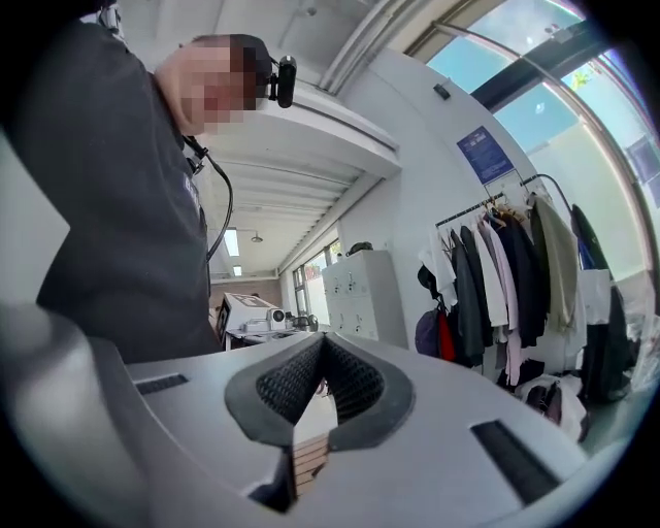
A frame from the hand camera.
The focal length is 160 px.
Q1. How far is pixel 354,200 from pixel 311,163 (feet)? Round it.
A1. Around 3 ft

Q2. Guess how far pixel 354,200 is from the lens. Use feet. Round it.
A2. Around 7 ft

Q3. Measure pixel 365,296 to pixel 361,120, straight line. Use feet. Round it.
A3. Around 6 ft

Q4. From this vantage point, how far off is pixel 419,211 (feet)? Round it.
A4. Around 4 ft

